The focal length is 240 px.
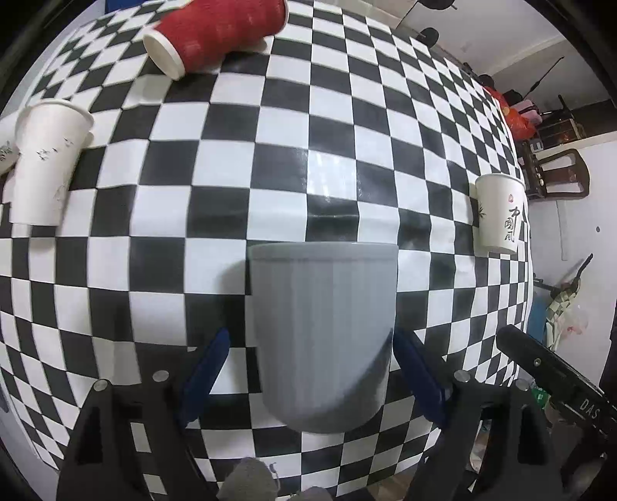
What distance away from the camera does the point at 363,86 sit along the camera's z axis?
0.20 m

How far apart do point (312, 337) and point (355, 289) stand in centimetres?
2.7

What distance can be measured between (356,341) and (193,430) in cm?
16.4

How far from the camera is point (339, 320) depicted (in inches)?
3.82

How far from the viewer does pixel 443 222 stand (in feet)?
0.75

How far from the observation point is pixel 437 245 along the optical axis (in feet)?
0.73

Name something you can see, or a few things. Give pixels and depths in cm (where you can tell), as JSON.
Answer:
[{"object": "grey ribbed mug", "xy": [322, 331], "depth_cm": 9.8}, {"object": "red paper cup", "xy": [216, 34]}, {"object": "checkered table", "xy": [239, 185], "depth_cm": 16.3}, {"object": "white paper cup", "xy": [42, 165]}]

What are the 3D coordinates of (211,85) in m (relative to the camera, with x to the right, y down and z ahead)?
(-0.086, -0.155, 0.153)

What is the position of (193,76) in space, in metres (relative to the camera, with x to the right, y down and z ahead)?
(-0.106, -0.169, 0.147)

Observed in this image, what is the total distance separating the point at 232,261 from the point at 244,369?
0.08m

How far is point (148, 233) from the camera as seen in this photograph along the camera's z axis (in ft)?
0.46

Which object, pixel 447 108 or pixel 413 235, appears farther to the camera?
pixel 447 108

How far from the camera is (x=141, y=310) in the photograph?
0.14m

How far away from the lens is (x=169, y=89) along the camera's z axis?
140 millimetres

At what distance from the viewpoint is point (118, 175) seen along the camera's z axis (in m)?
0.13

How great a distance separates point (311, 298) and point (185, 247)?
0.10 m

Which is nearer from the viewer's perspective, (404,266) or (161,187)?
(161,187)

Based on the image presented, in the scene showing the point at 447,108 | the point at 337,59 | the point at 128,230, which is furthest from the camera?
the point at 447,108
